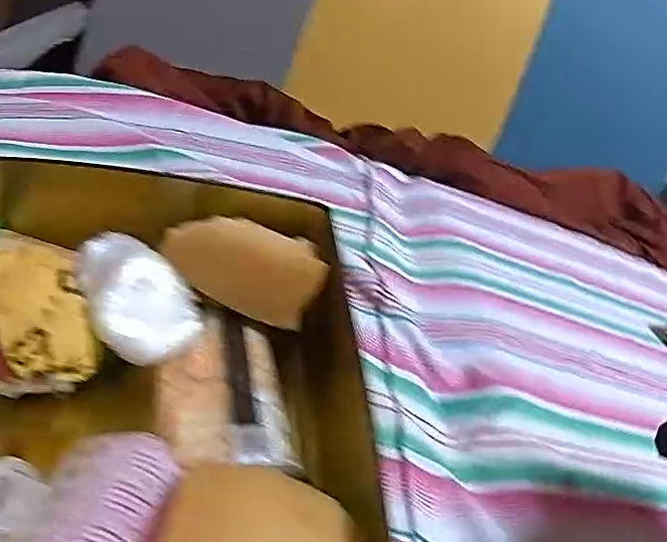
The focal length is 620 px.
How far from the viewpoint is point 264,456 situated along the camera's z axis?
8.10 inches

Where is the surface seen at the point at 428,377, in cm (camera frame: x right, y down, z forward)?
(4.9, 5.5, 31.3)

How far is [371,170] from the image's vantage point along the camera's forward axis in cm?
52.8

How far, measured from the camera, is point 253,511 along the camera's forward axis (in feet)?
0.497

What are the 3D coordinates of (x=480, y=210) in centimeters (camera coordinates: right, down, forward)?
(12.8, -5.6, 53.8)

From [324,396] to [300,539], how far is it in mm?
84

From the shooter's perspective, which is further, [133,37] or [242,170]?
[133,37]

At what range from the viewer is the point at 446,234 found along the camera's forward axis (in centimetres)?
46.8

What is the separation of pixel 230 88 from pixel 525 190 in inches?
12.94

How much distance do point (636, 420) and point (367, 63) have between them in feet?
2.661

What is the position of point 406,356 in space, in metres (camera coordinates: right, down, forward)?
(0.038, 0.044, 0.317)

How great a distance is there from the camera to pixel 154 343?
229 millimetres

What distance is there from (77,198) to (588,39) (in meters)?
0.983

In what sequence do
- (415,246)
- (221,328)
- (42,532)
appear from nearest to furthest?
(42,532), (221,328), (415,246)

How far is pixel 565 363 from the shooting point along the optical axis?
0.361 meters

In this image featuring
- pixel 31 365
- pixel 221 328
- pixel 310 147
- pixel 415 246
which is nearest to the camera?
pixel 31 365

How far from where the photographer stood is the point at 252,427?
0.215 meters

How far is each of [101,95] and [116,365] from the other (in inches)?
13.56

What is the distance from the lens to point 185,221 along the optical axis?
1.056 feet

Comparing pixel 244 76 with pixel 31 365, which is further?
pixel 244 76

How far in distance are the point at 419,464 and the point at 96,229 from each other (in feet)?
0.680

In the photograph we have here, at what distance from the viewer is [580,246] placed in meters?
0.557
